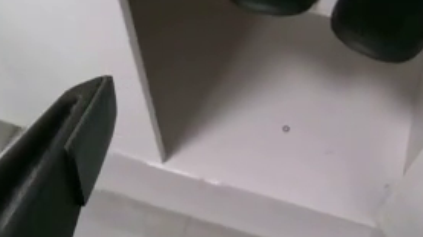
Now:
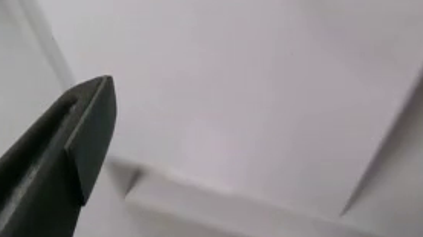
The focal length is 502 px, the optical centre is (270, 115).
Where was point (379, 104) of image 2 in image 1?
[110, 29]
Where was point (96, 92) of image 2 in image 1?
on the gripper
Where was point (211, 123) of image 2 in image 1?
[9, 61]
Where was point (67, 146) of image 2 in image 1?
on the gripper
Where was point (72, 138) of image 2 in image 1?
on the gripper
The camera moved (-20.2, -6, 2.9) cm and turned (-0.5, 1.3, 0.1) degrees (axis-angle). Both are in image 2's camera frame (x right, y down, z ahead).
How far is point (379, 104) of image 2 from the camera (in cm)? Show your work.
Match in image 1: (110, 29)
Lens distortion: small
Corrected for the turn = (110, 29) rotated by (0.5, -1.3, -0.1) degrees = (97, 24)
Disparity in x = 97 − 379 = -282 px
Pixels from centre = 97 − 270 = -173 px
Depth = (focal length × move right − pixels from centre × move ahead) ÷ disparity = (502 × (-20.2) − (-173) × 2.9) ÷ (-282) = (-10140.4 − (-501.7)) ÷ (-282) = -9638.7 ÷ (-282) = 34.2 cm
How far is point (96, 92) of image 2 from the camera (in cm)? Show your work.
Match in image 1: it moves with the camera, so can't triangulate
Estimated depth ≈ 11.6 cm
